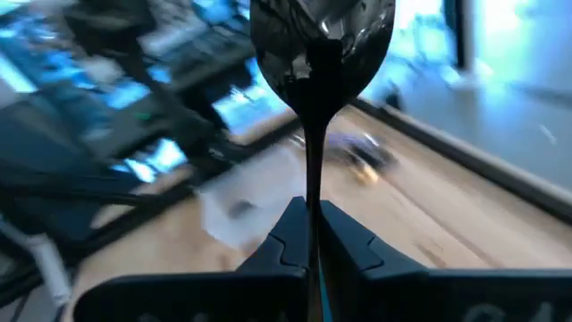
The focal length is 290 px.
Prompt: Along the viewing direction, how far away is the dark spoon at pixel <315, 54>?
A. 8.2 cm B. 4.0 cm
Response: A

Prompt: Report the depth value at the point at <214, 67>.
A. 35.5 cm B. 58.5 cm C. 21.5 cm D. 96.4 cm
Response: D

Prompt: Compute the norm of the vector from the point at <202, 169> to the dark spoon at pixel <315, 54>.
A. 60.7 cm B. 119.9 cm
Response: A

Prompt: Is the point at <382, 28> farther from the camera than the point at <525, 119>, or is it the other way around?
A. the point at <382, 28> B. the point at <525, 119>
Response: B

Prompt: which one closer to camera, the point at <545, 200> or the point at <535, 60>?
A. the point at <535, 60> B. the point at <545, 200>
Response: B

Prompt: Figure out the depth difference between the point at <406, 58> and the closer point at <202, 169>
A. 89.9 cm B. 202.6 cm C. 135.0 cm D. 59.9 cm
Response: B

Prompt: Straight-line distance, the point at <545, 200> to the point at <525, 119>?
A. 348.0 cm B. 1645.5 cm C. 756.8 cm D. 160.0 cm
Response: D

Prompt: Find the real distance, not the image one, between the point at <406, 58> and the point at <535, 60>.
A. 98.4 cm B. 212.1 cm C. 457.1 cm
Response: A

